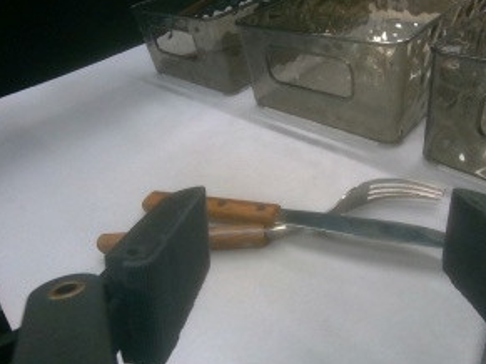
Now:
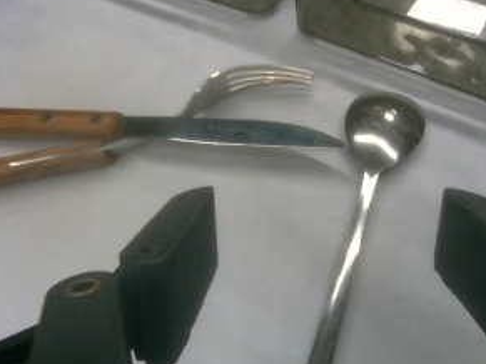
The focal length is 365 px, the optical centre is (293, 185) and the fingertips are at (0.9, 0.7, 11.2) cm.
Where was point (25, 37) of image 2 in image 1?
[203, 149]
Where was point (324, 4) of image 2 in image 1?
[450, 137]
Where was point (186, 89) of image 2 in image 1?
[327, 195]
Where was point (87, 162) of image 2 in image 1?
[249, 241]
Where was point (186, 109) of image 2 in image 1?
[333, 208]
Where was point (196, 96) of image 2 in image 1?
[344, 198]
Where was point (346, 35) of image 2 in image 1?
[467, 163]
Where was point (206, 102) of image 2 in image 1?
[348, 205]
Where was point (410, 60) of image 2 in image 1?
out of view
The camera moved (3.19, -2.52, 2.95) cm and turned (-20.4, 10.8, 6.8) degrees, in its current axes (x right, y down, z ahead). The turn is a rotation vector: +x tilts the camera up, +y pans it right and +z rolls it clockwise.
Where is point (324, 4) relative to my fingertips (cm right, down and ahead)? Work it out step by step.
In image 1: (450, 137)
Lens distortion: small
With the camera's turn undone = (450, 137) rotated by (20.4, -10.8, -6.8) degrees = (372, -17)
Shift in x = 372 - 324 = 48 px
Pixels from centre = 372 - 293 = 79 px
Depth = (focal length * move right - pixels from centre * move ahead) / shift = (365 * 3.19 - 79 * 2.95) / 48 = (1164.35 - 233.05) / 48 = 931.3 / 48 = 19.4 cm
Right of the camera = (x - centre x) * depth / focal length = (324 - 293) * 19.4 / 365 = 1.6 cm
Down from the camera = (y - centre y) * depth / focal length = (4 - 185) * 19.4 / 365 = -9.6 cm
From the fingertips = (right, down, depth) - fingertips = (1.6, -9.6, 19.4) - (0.9, 0.7, 11.2) = (0.7, -10.3, 8.2) cm
Would closing now pinch that exact spot? no
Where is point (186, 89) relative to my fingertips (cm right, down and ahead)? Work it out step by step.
In image 1: (327, 195)
Lens distortion: small
With the camera's turn undone = (327, 195) rotated by (20.4, -10.8, -6.8) degrees = (250, 60)
Shift in x = 250 - 186 = 64 px
Pixels from centre = 250 - 293 = -43 px
Depth = (focal length * move right - pixels from centre * move ahead) / shift = (365 * 3.19 - (-43) * 2.95) / 64 = (1164.35 - (-126.85)) / 64 = 1291.2 / 64 = 20.2 cm
Right of the camera = (x - centre x) * depth / focal length = (186 - 293) * 20.2 / 365 = -5.9 cm
Down from the camera = (y - centre y) * depth / focal length = (89 - 185) * 20.2 / 365 = -5.3 cm
From the fingertips = (right, down, depth) - fingertips = (-5.9, -5.3, 20.2) - (0.9, 0.7, 11.2) = (-6.8, -6.0, 9.0) cm
Would closing now pinch that exact spot? no
